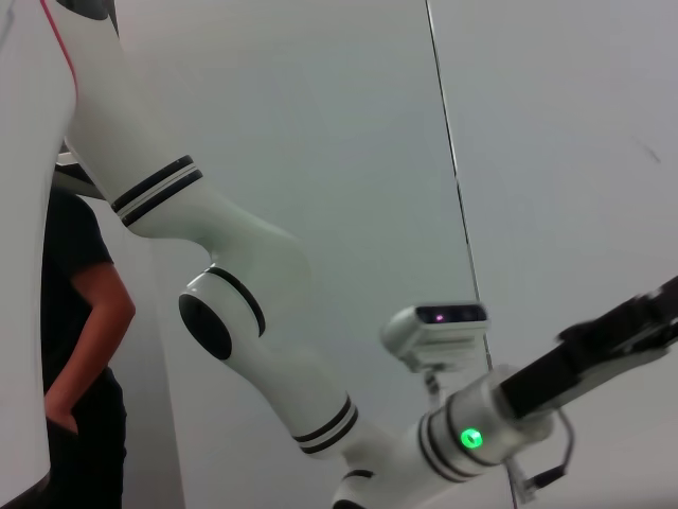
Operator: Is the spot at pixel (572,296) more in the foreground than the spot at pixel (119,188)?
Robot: no
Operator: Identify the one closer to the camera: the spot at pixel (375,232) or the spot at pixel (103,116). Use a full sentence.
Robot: Measured from the camera, the closer of the spot at pixel (375,232) and the spot at pixel (103,116) is the spot at pixel (103,116).
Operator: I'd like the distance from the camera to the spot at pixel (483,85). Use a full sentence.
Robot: From the lens, the spot at pixel (483,85) is about 807mm away.
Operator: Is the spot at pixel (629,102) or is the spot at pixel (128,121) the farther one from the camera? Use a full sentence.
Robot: For the spot at pixel (629,102) versus the spot at pixel (128,121), the deeper object is the spot at pixel (629,102).
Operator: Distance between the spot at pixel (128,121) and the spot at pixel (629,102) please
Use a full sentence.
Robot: The Euclidean distance from the spot at pixel (128,121) to the spot at pixel (629,102) measures 611mm.
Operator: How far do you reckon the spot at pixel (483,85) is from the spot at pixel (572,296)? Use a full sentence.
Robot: distance from the spot at pixel (483,85) to the spot at pixel (572,296) is roughly 283mm
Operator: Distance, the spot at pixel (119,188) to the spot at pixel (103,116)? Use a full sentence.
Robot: The segment joining the spot at pixel (119,188) and the spot at pixel (103,116) has a length of 51mm.
